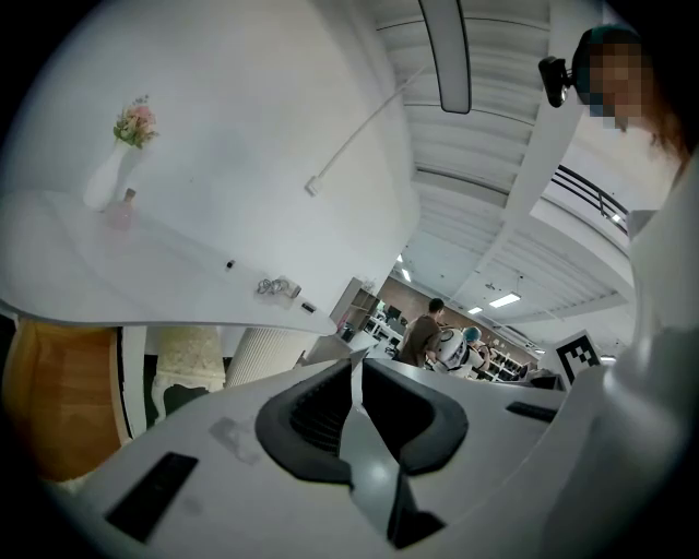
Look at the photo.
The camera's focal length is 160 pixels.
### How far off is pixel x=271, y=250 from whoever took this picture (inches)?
Around 34.7 inches.

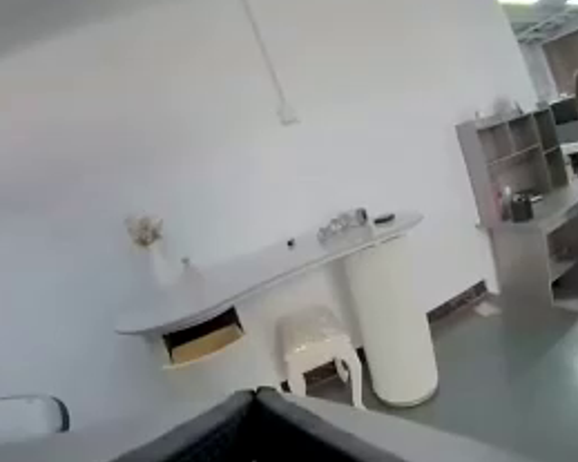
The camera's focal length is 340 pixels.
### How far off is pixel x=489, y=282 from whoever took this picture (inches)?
Around 77.4 inches.

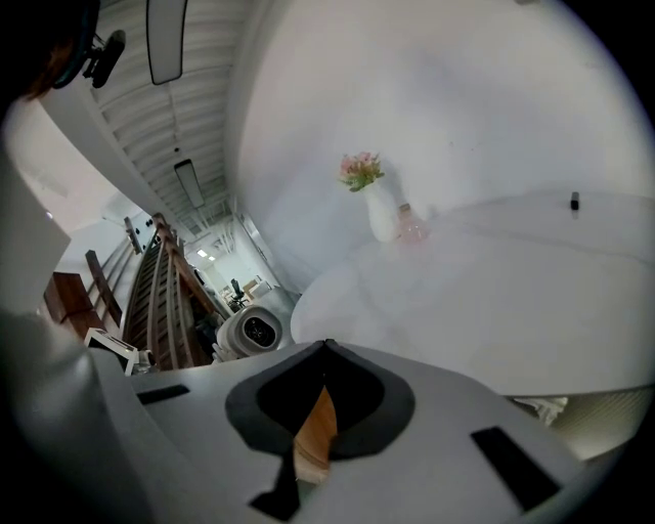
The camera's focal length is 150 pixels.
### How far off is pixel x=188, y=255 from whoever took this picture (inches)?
Around 124.7 inches.

